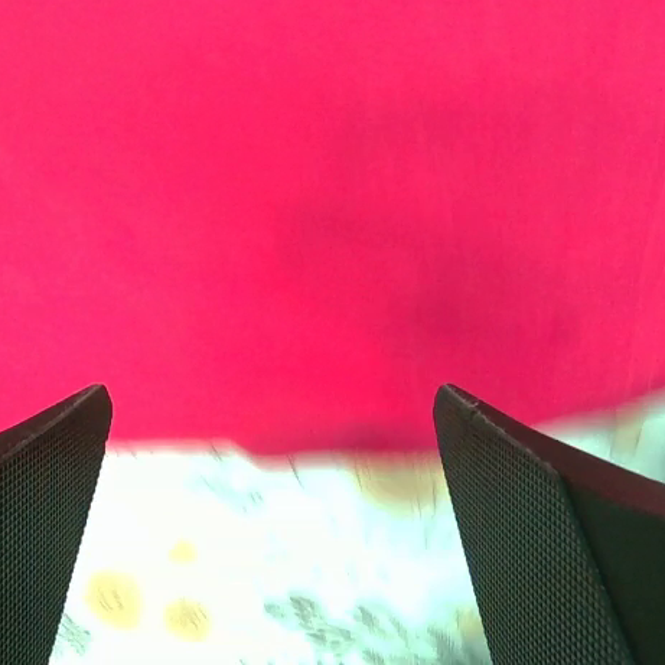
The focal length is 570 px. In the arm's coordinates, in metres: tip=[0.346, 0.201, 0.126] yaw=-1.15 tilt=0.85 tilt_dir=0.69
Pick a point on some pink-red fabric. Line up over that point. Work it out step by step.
Pink-red fabric: at (273, 204)
Where the gripper would land: (342, 354)
Error right in the image ≈ -0.030 m
Error up in the image ≈ 0.066 m
Image right, in the arm's axes = (cos(yaw), sin(yaw)) = (cos(-1.15), sin(-1.15)) = (0.408, -0.913)
Image up, in the arm's axes = (-sin(yaw), cos(yaw)) = (0.913, 0.408)
Move = error right × image right + error up × image up = -0.030 × (0.408, -0.913) + 0.066 × (0.913, 0.408) = (0.048, 0.054) m
Target = tip + move = (0.346, 0.201) + (0.048, 0.054) = (0.394, 0.255) m
Length of the move = √(0.048² + 0.054²) = 0.072 m
Lined up before moving (within 0.02 m)? 0.072 ≥ 0.02, so no
